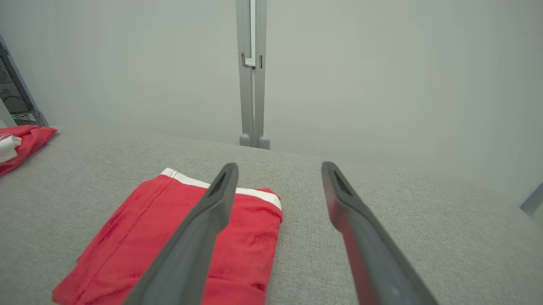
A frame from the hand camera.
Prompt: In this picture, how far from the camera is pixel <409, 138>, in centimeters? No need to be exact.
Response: 63 centimeters

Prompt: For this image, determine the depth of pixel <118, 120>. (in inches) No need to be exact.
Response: 33 inches

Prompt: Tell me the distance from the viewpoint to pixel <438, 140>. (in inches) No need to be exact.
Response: 24 inches

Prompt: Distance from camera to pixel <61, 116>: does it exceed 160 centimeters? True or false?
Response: false

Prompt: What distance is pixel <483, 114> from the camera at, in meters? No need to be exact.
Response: 0.56 meters

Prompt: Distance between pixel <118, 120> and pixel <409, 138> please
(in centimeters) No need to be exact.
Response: 106 centimeters

